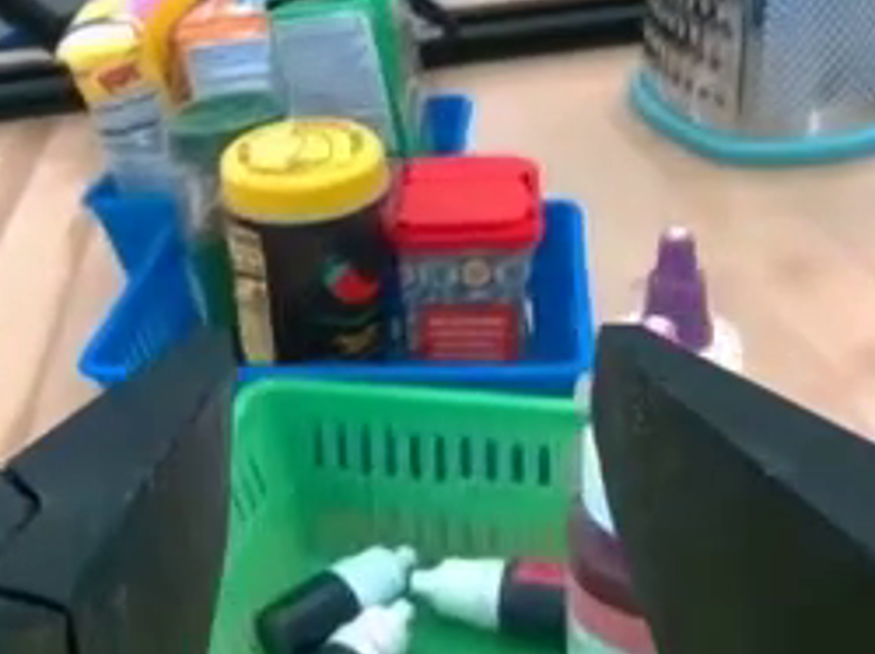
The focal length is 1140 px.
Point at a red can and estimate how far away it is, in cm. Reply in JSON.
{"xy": [470, 201], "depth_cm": 35.4}
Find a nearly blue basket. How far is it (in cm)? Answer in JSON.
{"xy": [148, 239], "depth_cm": 38.7}
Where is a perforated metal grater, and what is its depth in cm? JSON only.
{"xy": [771, 78], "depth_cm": 53.6}
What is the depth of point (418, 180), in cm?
36.9
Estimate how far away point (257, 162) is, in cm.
33.2
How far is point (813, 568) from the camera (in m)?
0.069
